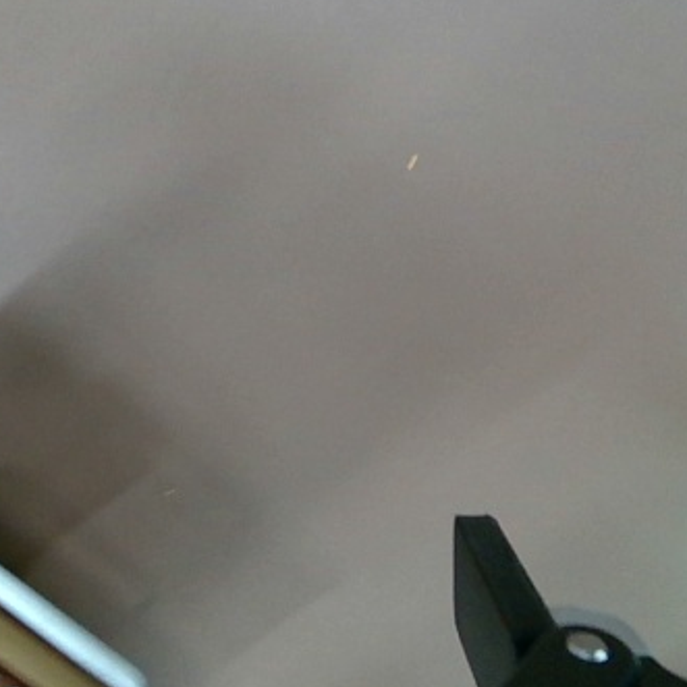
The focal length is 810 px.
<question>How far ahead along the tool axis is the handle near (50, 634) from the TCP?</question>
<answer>0.30 meters</answer>
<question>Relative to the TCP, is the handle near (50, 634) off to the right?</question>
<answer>no</answer>
